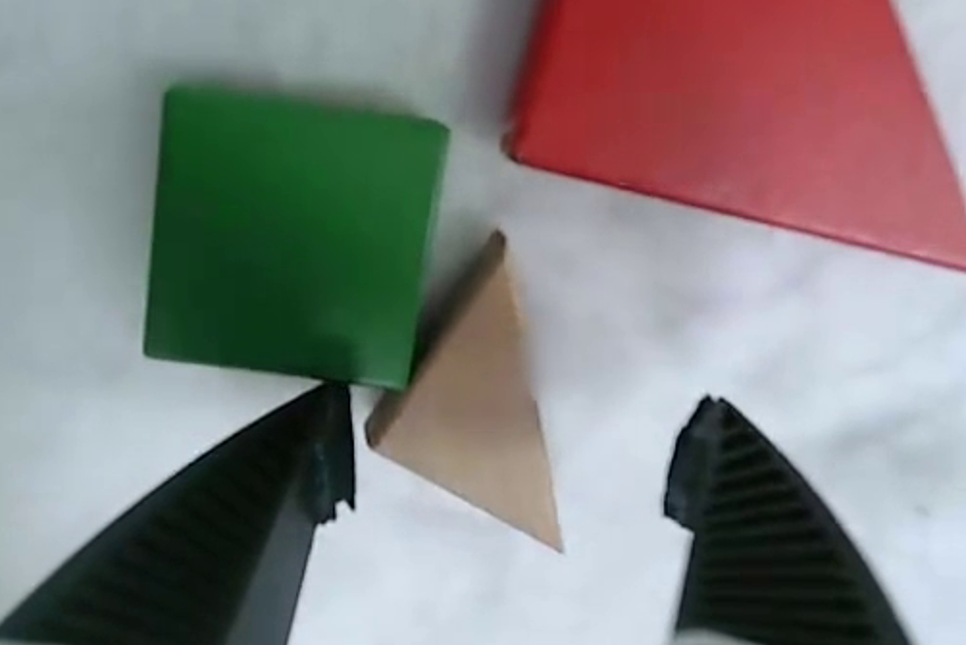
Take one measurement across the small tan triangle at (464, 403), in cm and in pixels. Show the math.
Physical size ~ 2.4 cm
Edges: (368, 422), (532, 390)
Size in the image = sqrt((532 - 368)**2 + (422 - 390)**2) = 167 px
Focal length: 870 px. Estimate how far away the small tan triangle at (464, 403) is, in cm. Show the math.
Depth = focal length * physical size / size in the image = 870 * 2.4 / 167 = 12.5 cm
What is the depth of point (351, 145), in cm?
10.2
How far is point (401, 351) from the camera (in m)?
0.11
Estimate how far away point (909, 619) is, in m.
0.15
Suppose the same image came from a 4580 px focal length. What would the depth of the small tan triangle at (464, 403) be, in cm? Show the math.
Depth = focal length * physical size / size in the image = 4580 * 2.4 / 167 = 65.8 cm
